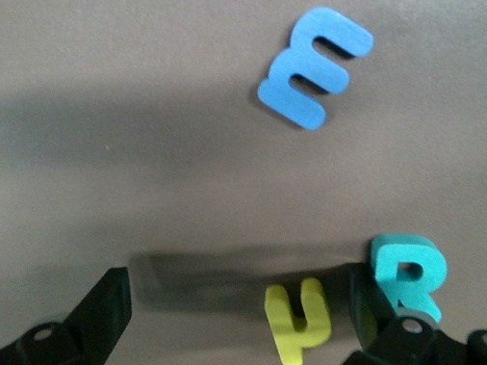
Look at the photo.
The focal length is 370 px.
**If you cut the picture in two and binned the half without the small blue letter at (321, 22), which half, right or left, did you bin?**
Left.

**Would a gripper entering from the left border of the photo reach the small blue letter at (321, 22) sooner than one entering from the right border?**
No.

